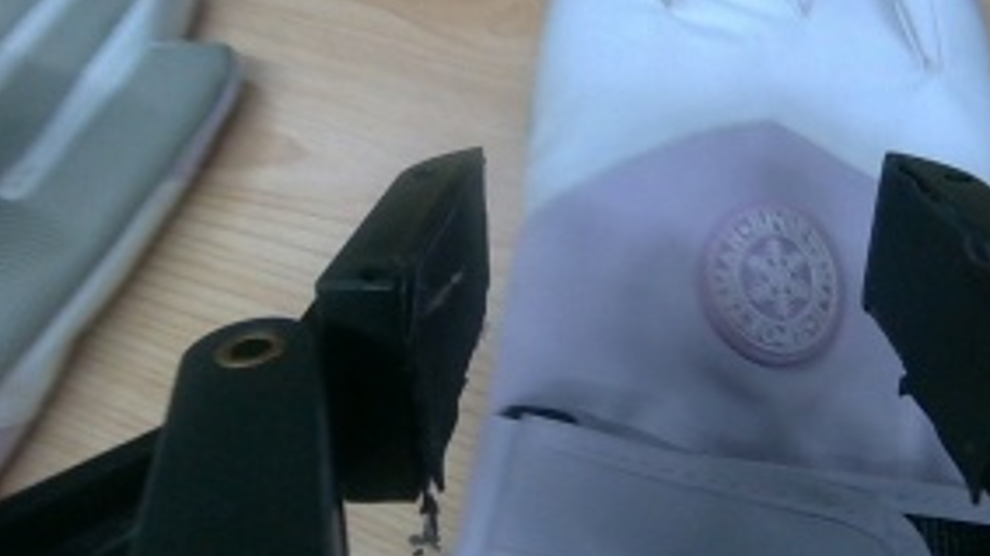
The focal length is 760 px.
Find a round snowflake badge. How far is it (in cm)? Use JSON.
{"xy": [767, 284], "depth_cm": 14.2}
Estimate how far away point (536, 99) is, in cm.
17.8
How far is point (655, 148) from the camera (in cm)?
15.6
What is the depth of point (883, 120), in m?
0.17
